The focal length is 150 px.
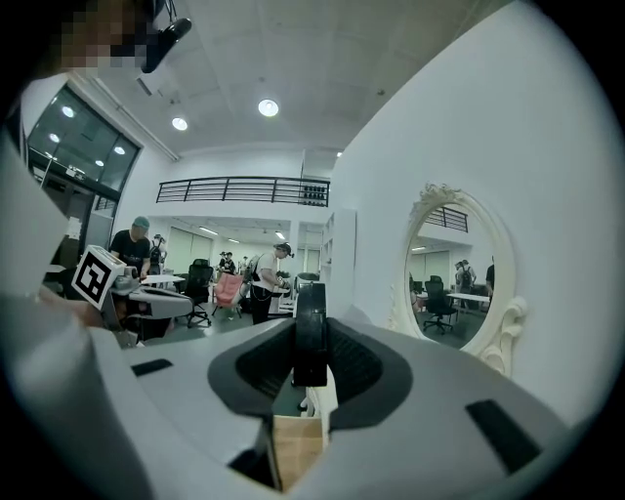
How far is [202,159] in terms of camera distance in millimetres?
4034

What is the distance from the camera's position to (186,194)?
381.8cm

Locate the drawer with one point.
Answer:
[294,443]

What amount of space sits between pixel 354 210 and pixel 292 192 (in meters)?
2.84

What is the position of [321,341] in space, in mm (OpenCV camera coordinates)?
(8, 68, 96)

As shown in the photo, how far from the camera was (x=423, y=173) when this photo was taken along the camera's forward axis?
57.4cm

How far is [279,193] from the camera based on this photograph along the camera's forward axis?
3.97 metres

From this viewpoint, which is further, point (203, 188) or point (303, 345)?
point (203, 188)

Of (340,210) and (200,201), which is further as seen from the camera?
(200,201)

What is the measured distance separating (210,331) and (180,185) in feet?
16.12

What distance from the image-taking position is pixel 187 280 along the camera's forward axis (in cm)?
233.8

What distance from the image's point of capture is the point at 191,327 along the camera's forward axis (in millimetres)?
1870

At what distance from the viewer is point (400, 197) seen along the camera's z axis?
774mm

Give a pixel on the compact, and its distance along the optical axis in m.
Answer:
[310, 327], 0.100 m

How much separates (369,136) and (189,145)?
6052 mm

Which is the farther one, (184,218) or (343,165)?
(184,218)

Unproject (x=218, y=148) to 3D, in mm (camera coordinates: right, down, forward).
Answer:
(-3180, -3380, 3984)

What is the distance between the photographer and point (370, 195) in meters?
1.23

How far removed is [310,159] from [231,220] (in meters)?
3.27
